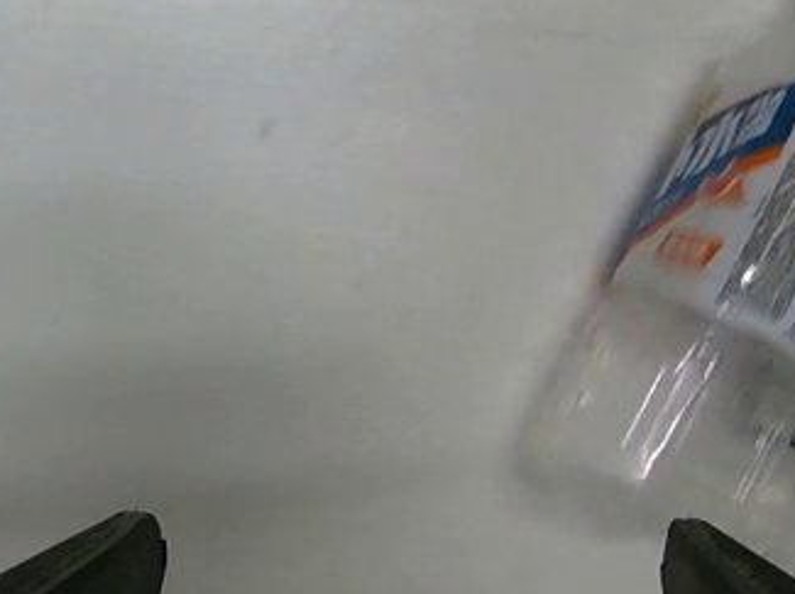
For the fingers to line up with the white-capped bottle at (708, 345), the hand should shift 3 inches to the right.
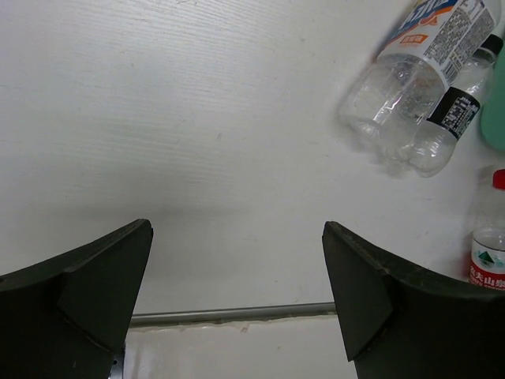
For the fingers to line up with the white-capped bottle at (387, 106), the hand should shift 5 inches to the right.
